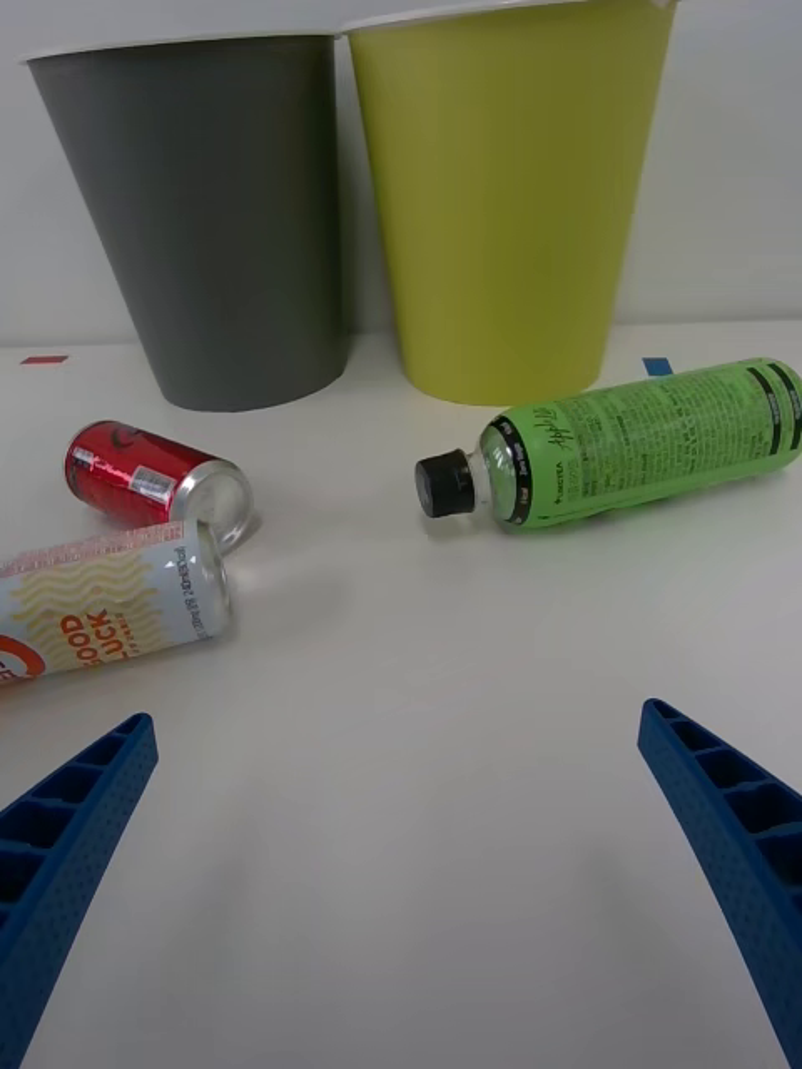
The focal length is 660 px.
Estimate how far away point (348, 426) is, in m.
0.465
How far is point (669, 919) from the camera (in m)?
0.189
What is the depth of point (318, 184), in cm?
43.9
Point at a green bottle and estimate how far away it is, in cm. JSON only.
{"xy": [642, 443], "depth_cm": 31.6}
